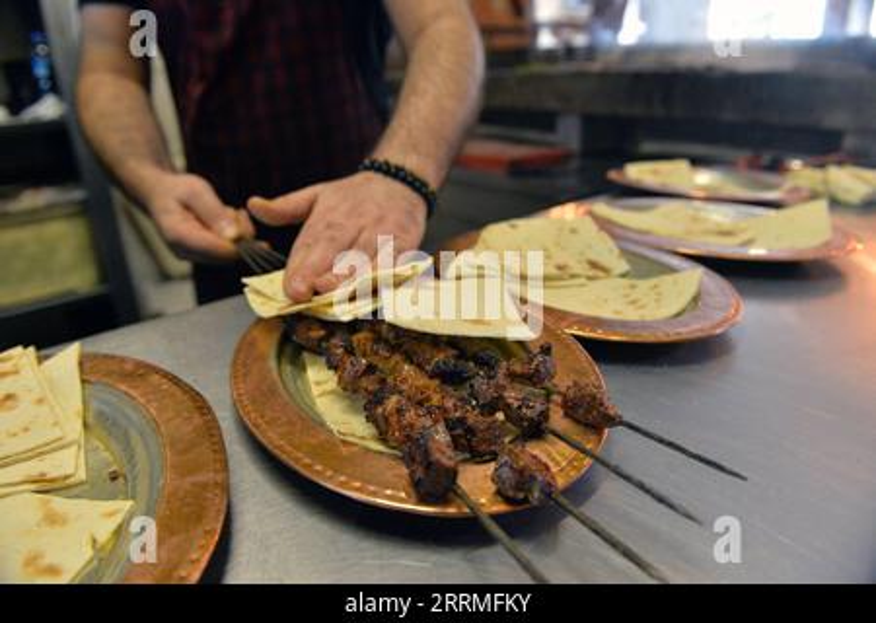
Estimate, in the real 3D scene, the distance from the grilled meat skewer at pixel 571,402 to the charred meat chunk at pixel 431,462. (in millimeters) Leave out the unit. 135
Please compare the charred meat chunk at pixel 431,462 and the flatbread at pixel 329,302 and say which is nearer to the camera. charred meat chunk
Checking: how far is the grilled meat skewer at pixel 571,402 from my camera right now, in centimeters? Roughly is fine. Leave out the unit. 58
